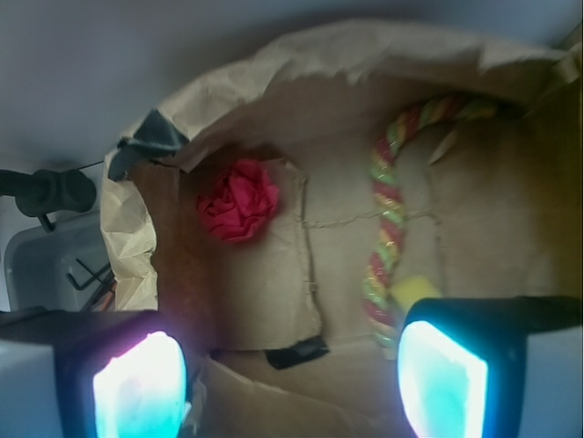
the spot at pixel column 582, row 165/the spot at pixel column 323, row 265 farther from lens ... spot at pixel column 323, row 265
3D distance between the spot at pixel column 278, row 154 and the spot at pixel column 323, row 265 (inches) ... 3.7
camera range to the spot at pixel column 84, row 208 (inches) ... 11.4
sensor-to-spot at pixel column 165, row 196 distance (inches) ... 8.3
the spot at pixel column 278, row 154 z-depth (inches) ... 9.5
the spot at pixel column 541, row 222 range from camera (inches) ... 7.7
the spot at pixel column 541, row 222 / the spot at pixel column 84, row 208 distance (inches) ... 15.3
